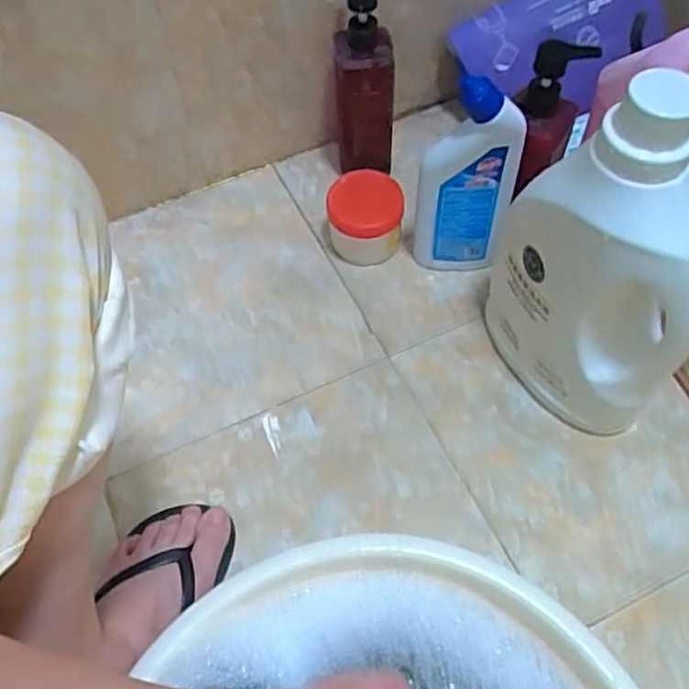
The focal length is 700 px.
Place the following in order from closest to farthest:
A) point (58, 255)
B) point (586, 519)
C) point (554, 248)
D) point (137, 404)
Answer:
point (58, 255)
point (554, 248)
point (586, 519)
point (137, 404)

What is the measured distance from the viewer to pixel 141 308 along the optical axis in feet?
2.461

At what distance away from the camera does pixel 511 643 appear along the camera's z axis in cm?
46.1

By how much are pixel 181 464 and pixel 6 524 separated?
341mm

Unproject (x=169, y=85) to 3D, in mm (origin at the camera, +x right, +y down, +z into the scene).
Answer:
(-180, -265, 719)

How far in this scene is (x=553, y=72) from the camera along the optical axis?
0.604 meters

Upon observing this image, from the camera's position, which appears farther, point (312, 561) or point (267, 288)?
point (267, 288)

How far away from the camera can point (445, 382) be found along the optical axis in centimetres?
68.7

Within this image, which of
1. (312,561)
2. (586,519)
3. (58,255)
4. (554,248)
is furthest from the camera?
(586,519)

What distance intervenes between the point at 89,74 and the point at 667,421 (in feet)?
2.066

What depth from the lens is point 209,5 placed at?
67.0cm

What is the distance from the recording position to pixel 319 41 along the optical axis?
0.747m

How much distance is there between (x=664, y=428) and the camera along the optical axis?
64.9 cm

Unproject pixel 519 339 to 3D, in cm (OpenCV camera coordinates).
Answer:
(16.0, -0.5, 64.0)

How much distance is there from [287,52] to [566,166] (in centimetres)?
36.3

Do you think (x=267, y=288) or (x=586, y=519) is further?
(x=267, y=288)

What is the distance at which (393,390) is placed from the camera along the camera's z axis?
0.688m

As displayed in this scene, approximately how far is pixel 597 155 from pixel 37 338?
37.4cm

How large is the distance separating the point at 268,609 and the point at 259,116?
54.9 cm

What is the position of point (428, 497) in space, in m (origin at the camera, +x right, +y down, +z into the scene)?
(0.076, 0.140, 0.638)

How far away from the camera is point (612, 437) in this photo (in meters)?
0.645

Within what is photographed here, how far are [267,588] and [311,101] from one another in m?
0.555

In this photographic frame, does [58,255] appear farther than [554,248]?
No
